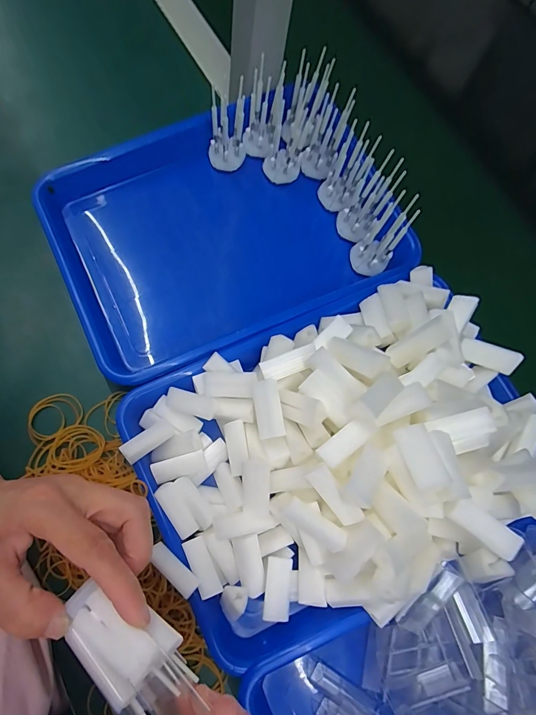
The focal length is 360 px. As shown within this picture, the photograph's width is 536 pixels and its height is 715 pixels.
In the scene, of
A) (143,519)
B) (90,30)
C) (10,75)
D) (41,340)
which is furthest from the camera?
(90,30)

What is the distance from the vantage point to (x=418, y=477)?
0.244 m

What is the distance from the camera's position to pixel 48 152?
464 mm

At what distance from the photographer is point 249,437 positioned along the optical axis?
0.301 m

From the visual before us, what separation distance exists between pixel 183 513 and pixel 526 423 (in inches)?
11.33

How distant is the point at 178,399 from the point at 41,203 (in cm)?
25.0

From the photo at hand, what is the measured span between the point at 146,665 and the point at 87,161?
1.469 feet

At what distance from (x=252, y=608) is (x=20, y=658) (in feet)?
0.568

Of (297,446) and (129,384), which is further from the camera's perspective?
(129,384)

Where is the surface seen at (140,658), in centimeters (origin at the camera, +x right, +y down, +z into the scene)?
(-5.8, 14.0, 13.6)

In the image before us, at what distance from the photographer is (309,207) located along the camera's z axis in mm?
445

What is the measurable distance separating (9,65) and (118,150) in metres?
0.239

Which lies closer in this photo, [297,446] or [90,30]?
[297,446]

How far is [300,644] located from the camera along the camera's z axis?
9.48 inches

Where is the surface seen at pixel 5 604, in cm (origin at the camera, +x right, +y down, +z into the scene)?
(-12.4, 11.7, 13.5)

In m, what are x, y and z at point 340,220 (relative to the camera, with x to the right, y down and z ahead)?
(0.067, -0.131, 0.425)

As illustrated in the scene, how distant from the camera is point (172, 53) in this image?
50.7cm

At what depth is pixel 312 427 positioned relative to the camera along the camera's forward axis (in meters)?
0.273

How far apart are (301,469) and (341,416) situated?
50 mm

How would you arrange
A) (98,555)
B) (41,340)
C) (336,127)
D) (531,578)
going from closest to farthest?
(98,555) < (531,578) < (41,340) < (336,127)

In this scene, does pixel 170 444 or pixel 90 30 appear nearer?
pixel 170 444

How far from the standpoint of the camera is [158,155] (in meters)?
0.424

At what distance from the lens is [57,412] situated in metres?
0.312
